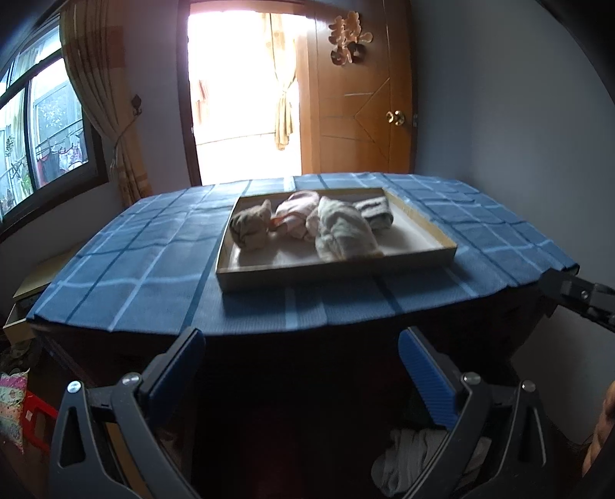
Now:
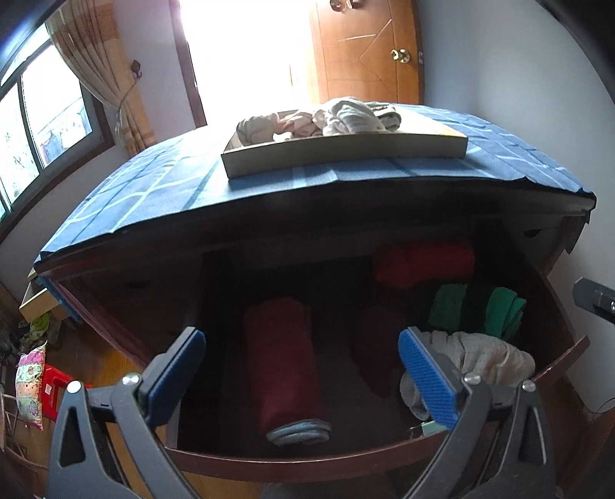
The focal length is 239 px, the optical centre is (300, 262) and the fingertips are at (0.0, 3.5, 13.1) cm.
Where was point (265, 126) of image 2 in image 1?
[258, 229]
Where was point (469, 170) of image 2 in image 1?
[454, 287]
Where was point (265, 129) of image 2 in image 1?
[258, 232]
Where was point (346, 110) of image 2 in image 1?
[340, 227]
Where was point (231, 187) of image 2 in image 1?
[225, 308]
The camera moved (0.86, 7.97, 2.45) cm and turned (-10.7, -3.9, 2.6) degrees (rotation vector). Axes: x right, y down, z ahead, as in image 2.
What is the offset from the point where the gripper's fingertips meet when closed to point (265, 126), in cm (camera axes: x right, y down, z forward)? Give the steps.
In image 1: (258, 229)
Lens distortion: too large to triangulate
Depth ≈ 28.0 cm
Right of the camera ≈ -4.8 cm
Down from the camera ≈ -18.3 cm
Offset = (right, down, depth) - fingertips = (-4.8, -18.3, 28.0) - (0.0, 3.5, 13.1) = (-4.8, -21.8, 14.9) cm
Between the fingers? no
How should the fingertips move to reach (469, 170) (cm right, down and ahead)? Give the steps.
In image 1: (454, 287)
Lens distortion: too large to triangulate
Depth ≈ 19.8 cm
Right of the camera ≈ 18.5 cm
Down from the camera ≈ -10.2 cm
Offset = (right, down, depth) - fingertips = (18.5, -10.2, 19.8) - (0.0, 3.5, 13.1) = (18.5, -13.7, 6.7) cm
Between the fingers? no
